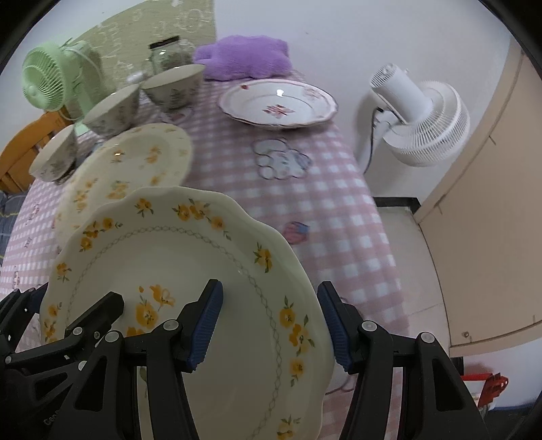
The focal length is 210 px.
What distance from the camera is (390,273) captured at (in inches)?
6.53

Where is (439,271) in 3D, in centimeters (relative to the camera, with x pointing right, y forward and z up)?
(95.2, 86.1, -22.0)

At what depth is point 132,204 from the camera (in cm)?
12.6

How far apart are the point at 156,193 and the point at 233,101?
9.17 inches

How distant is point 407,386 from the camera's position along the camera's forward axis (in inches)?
2.00

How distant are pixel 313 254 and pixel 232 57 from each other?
0.440 meters

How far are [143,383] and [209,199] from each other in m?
0.138

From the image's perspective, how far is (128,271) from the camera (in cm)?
12.7

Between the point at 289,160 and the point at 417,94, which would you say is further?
the point at 417,94

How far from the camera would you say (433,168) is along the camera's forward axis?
0.770m

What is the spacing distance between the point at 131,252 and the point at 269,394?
132mm

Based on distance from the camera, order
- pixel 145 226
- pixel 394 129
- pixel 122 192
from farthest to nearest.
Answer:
pixel 394 129 → pixel 122 192 → pixel 145 226

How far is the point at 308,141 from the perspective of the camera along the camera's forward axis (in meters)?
0.253

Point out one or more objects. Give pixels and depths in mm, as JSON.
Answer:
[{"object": "larger yellow-flowered plate", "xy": [129, 166], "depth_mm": 225}, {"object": "white fan", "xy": [427, 122], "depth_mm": 337}, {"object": "pink-flowered plate", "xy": [278, 105], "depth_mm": 296}]

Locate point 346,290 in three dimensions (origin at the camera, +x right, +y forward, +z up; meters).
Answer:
(0.064, 0.160, -0.048)

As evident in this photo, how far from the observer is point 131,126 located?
11.66 inches

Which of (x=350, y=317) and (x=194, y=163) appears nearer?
(x=350, y=317)

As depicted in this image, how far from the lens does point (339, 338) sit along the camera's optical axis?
0.251 ft
